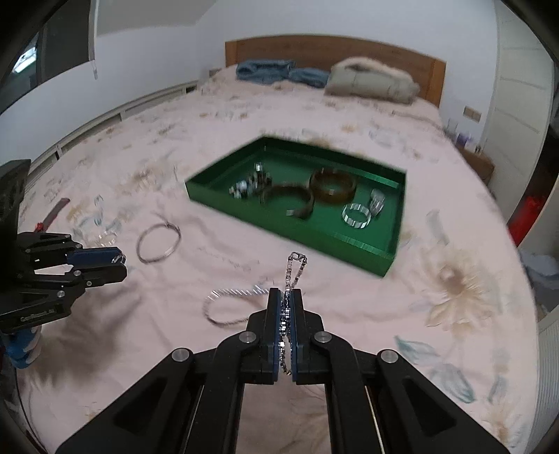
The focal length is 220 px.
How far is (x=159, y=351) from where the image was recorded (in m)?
0.155

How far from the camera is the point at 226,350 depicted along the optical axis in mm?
68

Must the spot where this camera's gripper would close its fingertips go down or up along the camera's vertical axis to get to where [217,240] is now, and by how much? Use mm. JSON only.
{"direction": "up", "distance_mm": 33}

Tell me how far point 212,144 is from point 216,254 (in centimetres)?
35.1

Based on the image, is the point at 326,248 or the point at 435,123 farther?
the point at 435,123

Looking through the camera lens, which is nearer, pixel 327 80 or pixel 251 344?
pixel 251 344

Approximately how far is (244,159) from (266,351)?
0.386m

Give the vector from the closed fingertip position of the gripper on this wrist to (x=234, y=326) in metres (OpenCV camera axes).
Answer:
(-0.046, 0.043, 0.050)

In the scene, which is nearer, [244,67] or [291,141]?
[291,141]

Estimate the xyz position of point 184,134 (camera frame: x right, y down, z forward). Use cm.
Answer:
(-30.3, -31.3, 54.7)

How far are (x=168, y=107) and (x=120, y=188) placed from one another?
1029mm

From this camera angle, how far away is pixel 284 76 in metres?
1.163

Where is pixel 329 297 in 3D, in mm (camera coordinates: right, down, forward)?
(43, 56, 197)

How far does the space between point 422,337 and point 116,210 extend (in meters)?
0.473

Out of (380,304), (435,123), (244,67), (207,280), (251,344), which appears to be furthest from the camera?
(244,67)

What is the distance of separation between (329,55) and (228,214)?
167.7 cm

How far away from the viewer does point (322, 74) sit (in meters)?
1.119

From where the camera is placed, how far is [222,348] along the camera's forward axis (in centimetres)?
6.9

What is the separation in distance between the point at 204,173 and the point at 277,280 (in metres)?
0.219

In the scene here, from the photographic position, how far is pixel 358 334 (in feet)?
0.554

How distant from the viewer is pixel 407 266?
217 millimetres

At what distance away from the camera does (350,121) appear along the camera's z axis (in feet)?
2.145

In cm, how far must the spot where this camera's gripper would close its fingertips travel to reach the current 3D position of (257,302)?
7.6

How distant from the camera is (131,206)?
30.2 centimetres

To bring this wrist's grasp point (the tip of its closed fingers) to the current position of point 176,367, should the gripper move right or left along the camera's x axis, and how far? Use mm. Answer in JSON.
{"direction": "left", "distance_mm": 38}

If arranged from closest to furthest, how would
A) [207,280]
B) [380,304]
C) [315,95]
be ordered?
[380,304] → [207,280] → [315,95]

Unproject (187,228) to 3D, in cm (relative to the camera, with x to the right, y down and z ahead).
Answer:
(-12.9, -1.3, 26.5)
